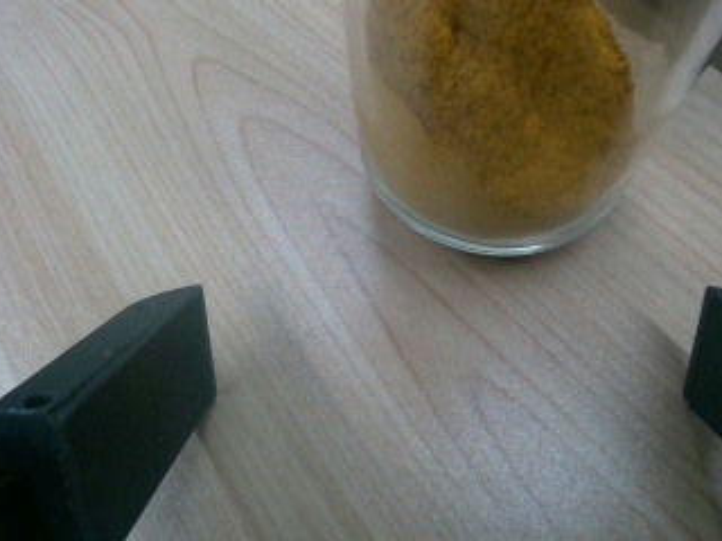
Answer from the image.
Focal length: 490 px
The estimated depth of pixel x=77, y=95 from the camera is 165 mm.
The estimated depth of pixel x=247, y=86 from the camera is 164 mm.
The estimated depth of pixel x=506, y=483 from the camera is 105 mm.
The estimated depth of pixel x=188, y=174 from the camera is 148 mm.
